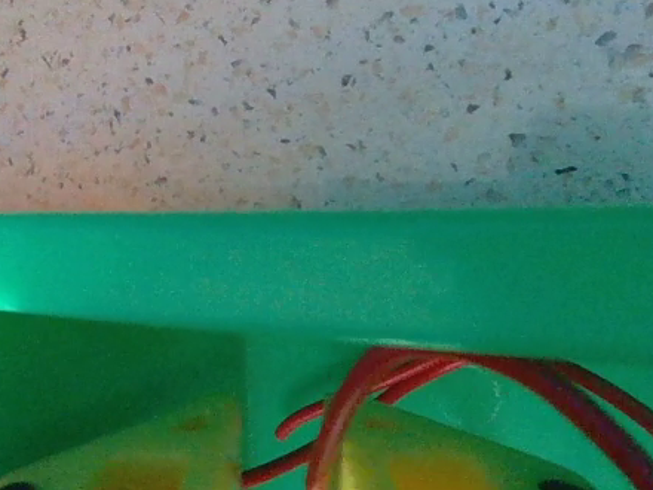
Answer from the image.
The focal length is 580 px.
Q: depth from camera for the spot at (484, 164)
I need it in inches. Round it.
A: ~5in
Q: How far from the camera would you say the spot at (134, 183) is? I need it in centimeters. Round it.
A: ~15cm
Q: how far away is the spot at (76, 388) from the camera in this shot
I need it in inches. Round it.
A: ~3in
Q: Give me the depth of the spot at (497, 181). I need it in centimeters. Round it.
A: ~11cm
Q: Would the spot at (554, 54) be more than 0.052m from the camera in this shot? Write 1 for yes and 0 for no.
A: 1
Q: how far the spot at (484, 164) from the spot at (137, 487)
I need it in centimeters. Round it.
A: ~8cm
